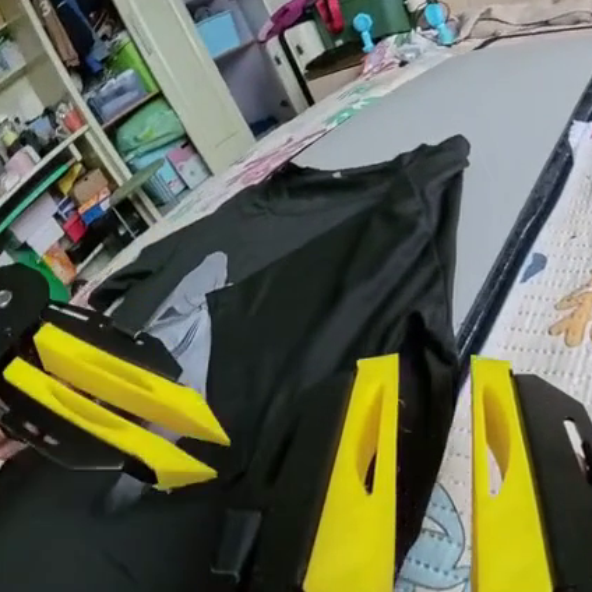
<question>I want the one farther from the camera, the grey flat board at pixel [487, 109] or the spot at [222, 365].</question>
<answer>grey flat board at pixel [487, 109]</answer>
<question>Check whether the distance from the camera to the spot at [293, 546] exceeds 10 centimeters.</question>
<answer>nope</answer>
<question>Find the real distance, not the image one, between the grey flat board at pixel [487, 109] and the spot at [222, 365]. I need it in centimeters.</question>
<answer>57.0</answer>
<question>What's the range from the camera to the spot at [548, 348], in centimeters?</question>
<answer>22.0</answer>
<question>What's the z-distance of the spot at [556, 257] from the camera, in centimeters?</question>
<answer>27.4</answer>
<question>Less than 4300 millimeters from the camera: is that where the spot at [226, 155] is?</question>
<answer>yep</answer>
